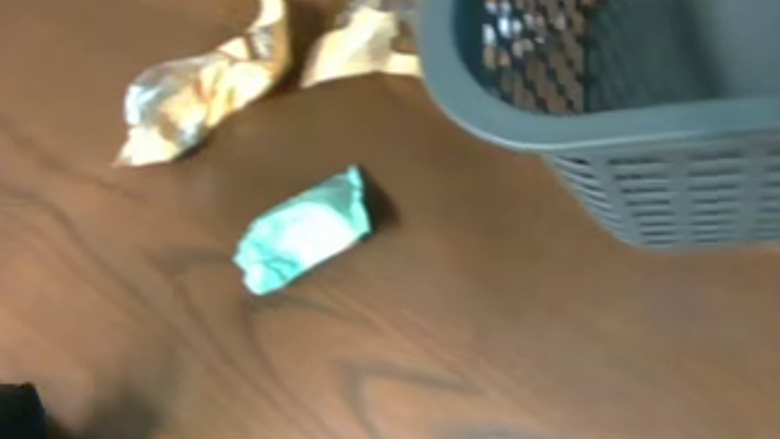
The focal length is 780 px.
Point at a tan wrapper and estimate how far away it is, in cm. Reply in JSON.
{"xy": [190, 92], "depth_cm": 70.0}
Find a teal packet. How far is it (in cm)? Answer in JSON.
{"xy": [313, 226], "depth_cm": 61.1}
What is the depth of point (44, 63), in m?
0.83
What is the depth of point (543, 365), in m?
0.55
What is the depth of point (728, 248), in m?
0.55
